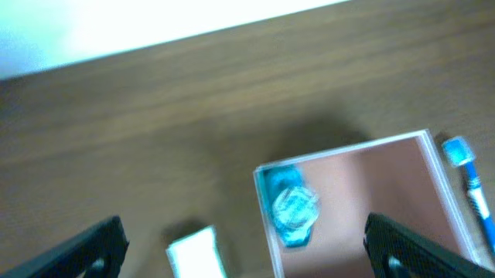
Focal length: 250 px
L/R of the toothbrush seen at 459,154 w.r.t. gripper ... right
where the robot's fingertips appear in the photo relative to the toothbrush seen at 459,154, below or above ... below
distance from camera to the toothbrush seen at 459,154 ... 34.3 cm
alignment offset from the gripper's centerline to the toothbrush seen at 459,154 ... right 29.3 cm, down 9.7 cm
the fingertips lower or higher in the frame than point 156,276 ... higher
